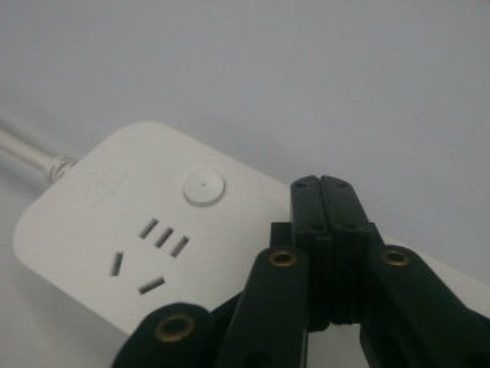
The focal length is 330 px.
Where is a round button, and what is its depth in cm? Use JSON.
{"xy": [204, 187], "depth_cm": 11.7}
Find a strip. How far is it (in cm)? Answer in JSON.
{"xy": [126, 236], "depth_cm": 10.7}
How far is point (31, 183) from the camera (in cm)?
15.0
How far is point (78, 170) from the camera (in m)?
0.119
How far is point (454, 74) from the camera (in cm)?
21.4
